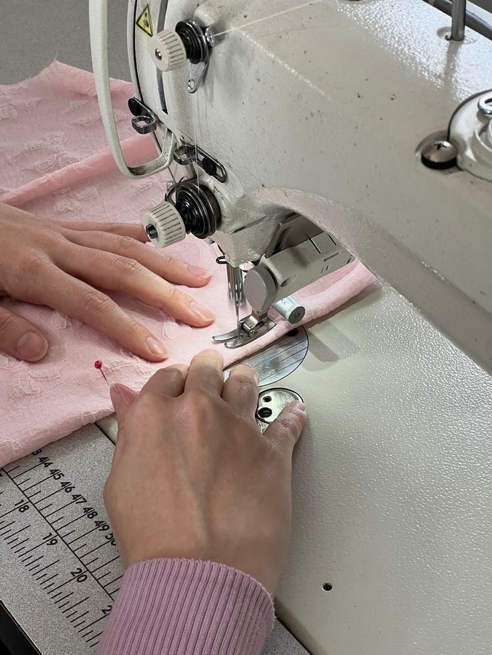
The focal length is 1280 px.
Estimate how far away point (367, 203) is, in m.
0.487
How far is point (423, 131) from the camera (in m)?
0.469
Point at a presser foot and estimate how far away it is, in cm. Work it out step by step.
Pixel: (247, 330)
Opposite edges: (217, 342), (271, 319)
Apparent size = √((271 - 217)² + (342 - 319)²) = 59 px
Physical size ≈ 2.9 cm
Distance from the camera = focal length · physical size / apparent size = 1280 · 2.9 / 59 = 62.9 cm
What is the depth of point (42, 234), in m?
0.688
